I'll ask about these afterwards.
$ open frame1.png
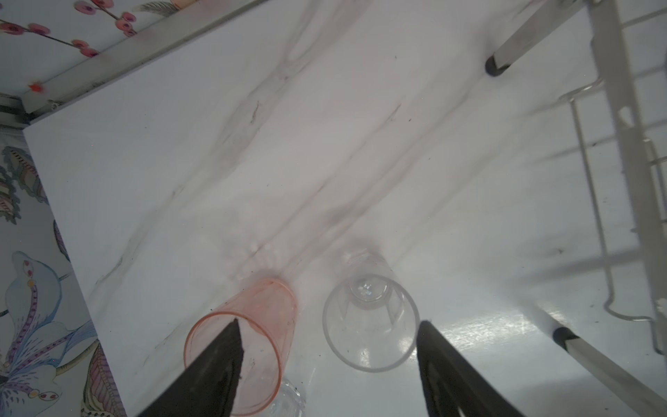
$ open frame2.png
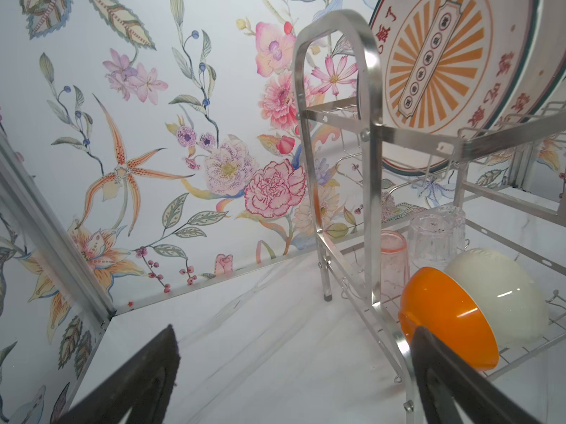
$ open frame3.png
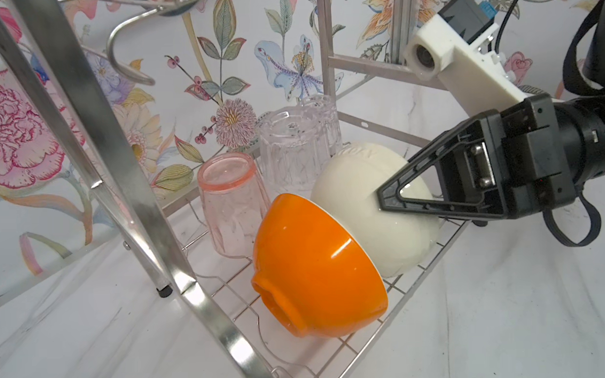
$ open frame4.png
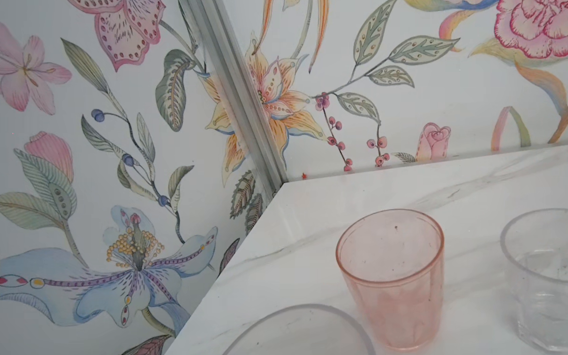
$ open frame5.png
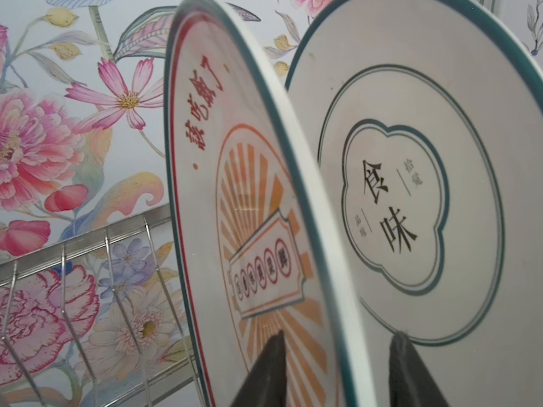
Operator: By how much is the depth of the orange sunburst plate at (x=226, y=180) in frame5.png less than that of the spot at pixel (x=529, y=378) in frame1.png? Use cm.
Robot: 6.0
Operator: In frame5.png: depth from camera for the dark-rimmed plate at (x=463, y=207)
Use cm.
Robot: 12.8
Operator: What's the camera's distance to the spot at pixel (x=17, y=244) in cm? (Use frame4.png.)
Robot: 29.0
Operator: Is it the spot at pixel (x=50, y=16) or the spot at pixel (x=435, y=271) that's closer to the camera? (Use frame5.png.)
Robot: spot at pixel (x=435, y=271)
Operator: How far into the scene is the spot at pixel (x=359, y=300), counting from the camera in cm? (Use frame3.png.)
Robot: 20.7
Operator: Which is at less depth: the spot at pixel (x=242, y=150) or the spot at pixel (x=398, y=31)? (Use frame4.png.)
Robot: spot at pixel (x=398, y=31)
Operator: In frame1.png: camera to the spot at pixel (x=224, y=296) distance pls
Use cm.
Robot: 25.0
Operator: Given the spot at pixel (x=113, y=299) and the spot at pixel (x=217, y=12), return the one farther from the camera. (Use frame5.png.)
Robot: spot at pixel (x=113, y=299)
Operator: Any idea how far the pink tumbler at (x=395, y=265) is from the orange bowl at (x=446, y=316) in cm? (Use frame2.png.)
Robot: 11.8
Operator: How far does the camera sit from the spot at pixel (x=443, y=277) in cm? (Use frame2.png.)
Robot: 27.1
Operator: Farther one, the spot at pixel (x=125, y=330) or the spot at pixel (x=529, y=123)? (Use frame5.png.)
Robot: spot at pixel (x=125, y=330)
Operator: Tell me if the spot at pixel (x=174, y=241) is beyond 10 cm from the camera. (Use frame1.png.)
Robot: yes
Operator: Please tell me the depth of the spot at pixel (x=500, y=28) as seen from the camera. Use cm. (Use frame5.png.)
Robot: 8.3
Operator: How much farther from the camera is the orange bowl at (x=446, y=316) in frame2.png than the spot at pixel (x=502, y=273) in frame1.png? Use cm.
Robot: 4.0
